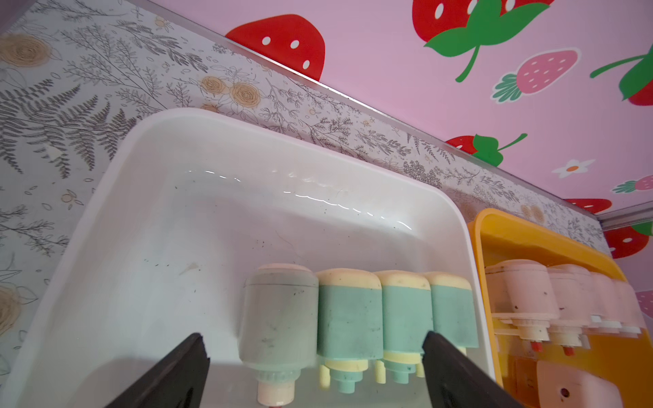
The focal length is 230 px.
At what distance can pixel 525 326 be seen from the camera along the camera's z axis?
265 millimetres

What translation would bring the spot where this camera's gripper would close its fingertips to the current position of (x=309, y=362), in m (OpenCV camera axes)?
(-0.006, 0.048, 0.064)

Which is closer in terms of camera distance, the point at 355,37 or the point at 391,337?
the point at 391,337

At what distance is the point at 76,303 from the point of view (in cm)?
14.7

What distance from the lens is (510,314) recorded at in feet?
0.887

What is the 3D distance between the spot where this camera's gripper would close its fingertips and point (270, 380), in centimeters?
8.4

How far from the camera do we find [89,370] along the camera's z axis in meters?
0.163

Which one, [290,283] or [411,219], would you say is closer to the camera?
[290,283]

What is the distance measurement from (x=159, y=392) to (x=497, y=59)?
0.492 m

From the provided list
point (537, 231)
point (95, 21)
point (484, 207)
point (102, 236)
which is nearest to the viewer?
point (102, 236)

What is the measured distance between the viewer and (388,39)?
1.114 ft

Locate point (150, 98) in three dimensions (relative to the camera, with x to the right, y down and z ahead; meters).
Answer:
(-0.196, -0.125, 0.268)

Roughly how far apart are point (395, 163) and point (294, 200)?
187 millimetres

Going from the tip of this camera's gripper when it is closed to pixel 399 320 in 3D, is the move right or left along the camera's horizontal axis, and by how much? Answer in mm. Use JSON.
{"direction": "right", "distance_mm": 69}

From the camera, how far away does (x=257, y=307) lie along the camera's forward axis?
0.517ft

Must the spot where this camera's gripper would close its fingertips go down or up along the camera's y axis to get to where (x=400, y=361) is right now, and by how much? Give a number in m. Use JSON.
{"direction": "down", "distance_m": 0.066}

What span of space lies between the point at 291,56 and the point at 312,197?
24.4 cm

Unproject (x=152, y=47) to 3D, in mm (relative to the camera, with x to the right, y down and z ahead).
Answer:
(-212, -197, 291)

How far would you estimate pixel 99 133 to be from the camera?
0.236 meters

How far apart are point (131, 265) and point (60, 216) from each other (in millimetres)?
76

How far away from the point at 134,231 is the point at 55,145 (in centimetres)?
11.9

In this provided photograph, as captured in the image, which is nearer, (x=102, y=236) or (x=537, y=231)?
(x=102, y=236)

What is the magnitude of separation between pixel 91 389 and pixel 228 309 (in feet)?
0.332

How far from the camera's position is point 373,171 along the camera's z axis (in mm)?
263

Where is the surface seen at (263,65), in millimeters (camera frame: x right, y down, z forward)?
(-82, -208, 346)

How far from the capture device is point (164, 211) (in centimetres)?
22.6

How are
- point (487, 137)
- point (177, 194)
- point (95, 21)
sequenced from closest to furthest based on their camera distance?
point (177, 194), point (95, 21), point (487, 137)
